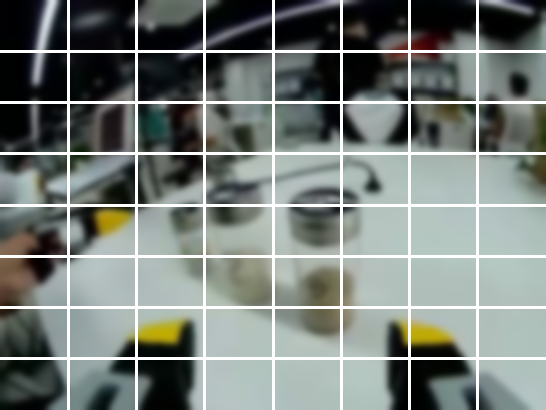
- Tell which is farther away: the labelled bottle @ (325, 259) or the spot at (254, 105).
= spot at (254, 105)
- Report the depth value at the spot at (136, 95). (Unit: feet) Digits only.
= 5.2
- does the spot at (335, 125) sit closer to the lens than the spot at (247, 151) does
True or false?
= true
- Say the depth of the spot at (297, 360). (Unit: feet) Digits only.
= 0.6
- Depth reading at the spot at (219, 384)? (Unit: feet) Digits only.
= 0.5
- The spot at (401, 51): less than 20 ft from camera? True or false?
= true
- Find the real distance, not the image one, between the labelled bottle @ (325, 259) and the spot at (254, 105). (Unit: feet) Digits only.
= 20.8
